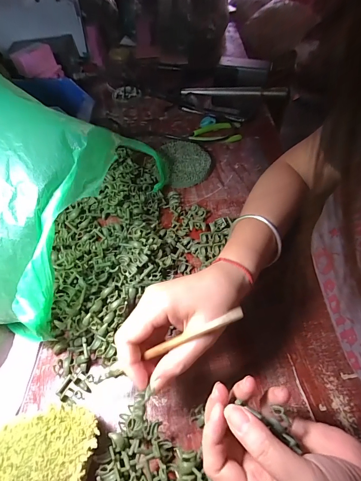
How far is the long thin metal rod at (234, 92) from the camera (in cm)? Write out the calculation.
Edges: (180, 93), (288, 93)
Actual size parallel to the image plane ~ 25.0 cm
Size in the image = 288 - 180 = 108 px
Focal length ~ 290 px
Distance = focal length * actual size / size in the image = 290 * 25.0 / 108 = 67.1 cm
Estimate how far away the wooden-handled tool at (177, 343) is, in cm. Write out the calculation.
Edges: (99, 377), (242, 312)
Actual size parallel to the image plane ~ 13.4 cm
Size in the image = sqrt((242 - 99)**2 + (377 - 312)**2) = 157 px
Distance = focal length * actual size / size in the image = 290 * 13.4 / 157 = 24.8 cm
